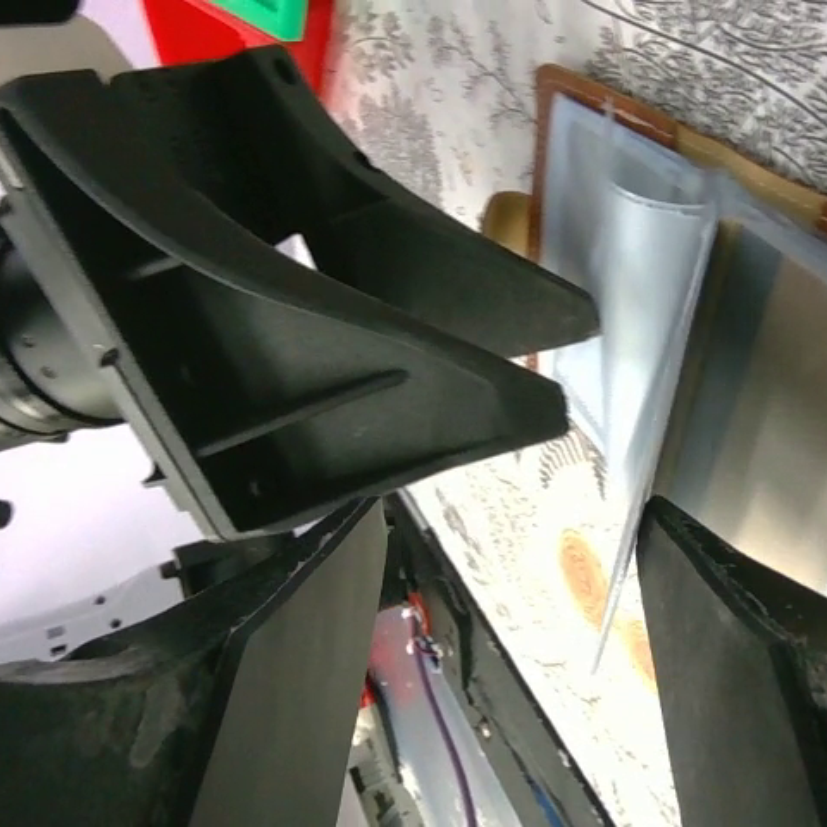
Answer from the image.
lateral move to align with the beige card @ (808,405):
Right: 5.6 centimetres.
the beige card @ (808,405) ahead of fingertips along the approach axis:
0.9 centimetres.
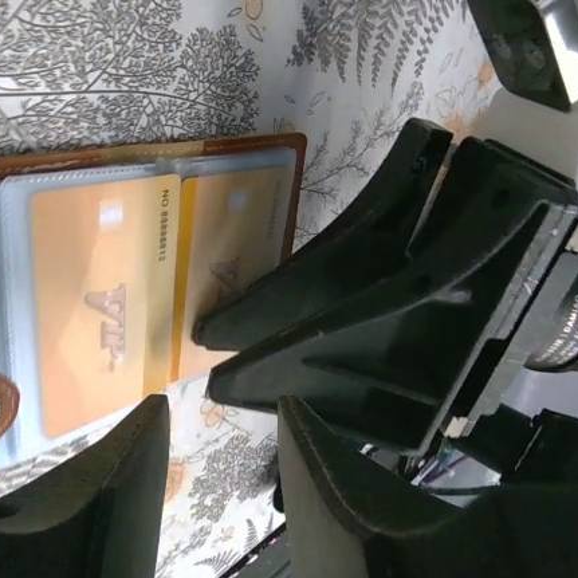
lateral move to align with the credit cards @ (97,322):
Left: 4.3 centimetres.
the credit cards @ (97,322) ahead of fingertips along the approach axis:
4.3 centimetres.
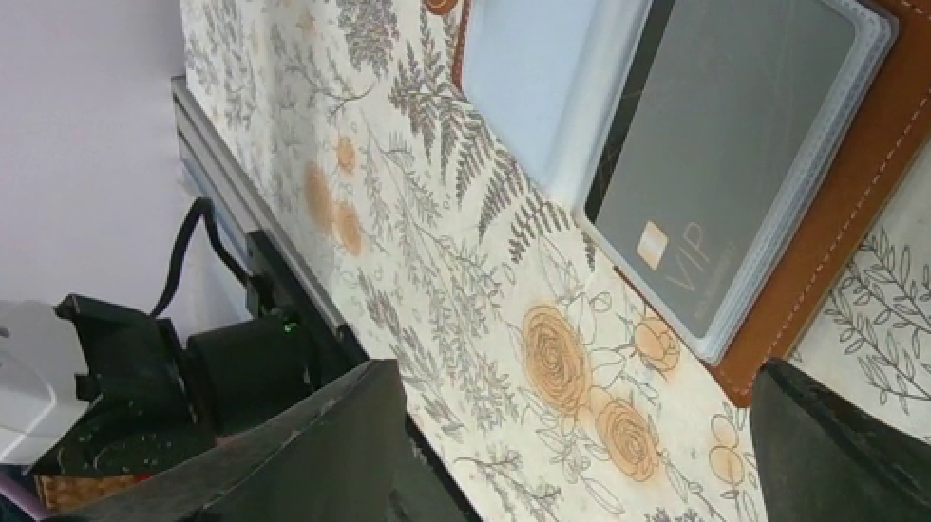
lateral move to align with the grey credit card @ (724,154):
Right: 3.4 centimetres.
the grey credit card @ (724,154) ahead of fingertips along the approach axis:
5.8 centimetres.
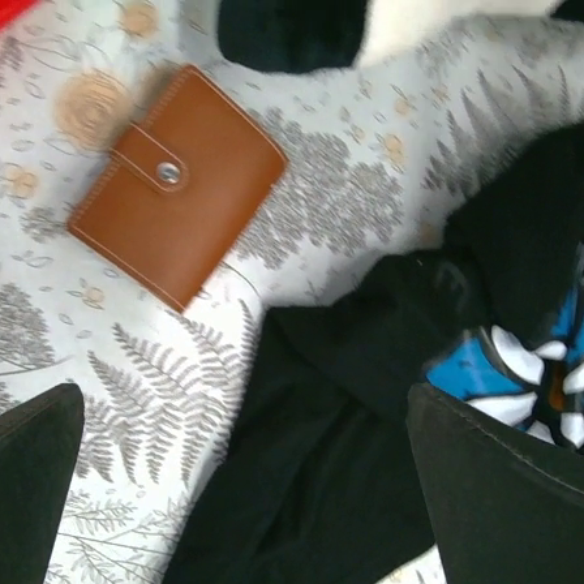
lateral move to align with the card holder @ (175,185):
Left: 3.8 centimetres.
the card holder @ (175,185) ahead of fingertips along the approach axis:
14.6 centimetres.
